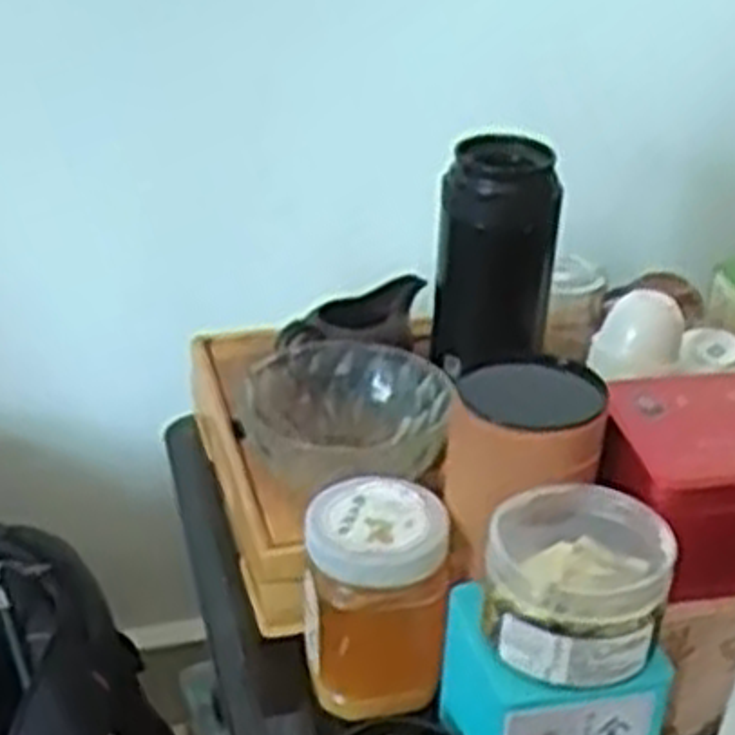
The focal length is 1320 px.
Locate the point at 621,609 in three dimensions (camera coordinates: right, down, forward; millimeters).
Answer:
(109, 104, 557)

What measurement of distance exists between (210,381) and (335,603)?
285mm

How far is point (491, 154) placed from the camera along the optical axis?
0.74 metres

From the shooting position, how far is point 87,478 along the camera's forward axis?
1067 millimetres

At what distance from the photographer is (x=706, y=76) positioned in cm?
108.3

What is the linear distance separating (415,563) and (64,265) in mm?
580

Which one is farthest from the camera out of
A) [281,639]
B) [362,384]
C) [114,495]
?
[114,495]

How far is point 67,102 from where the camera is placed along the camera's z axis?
80.1 cm

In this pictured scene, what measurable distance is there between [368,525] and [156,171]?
1.280ft

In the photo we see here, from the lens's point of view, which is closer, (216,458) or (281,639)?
(281,639)

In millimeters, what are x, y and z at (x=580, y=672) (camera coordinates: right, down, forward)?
(93, 133, 563)

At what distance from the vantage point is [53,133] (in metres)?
0.86

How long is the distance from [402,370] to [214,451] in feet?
0.47

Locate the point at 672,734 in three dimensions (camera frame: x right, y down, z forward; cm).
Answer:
(15.2, 18.3, 64.2)

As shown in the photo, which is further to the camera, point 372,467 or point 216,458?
point 216,458

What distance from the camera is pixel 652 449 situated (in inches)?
24.21

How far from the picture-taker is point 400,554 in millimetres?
627

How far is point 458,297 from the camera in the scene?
0.81m

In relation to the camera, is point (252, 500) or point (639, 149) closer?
point (252, 500)

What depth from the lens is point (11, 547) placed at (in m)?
0.79

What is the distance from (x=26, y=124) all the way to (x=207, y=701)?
0.45 meters

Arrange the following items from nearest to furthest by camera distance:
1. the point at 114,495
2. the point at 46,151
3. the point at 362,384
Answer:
the point at 362,384 < the point at 46,151 < the point at 114,495

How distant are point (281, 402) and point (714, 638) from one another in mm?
277
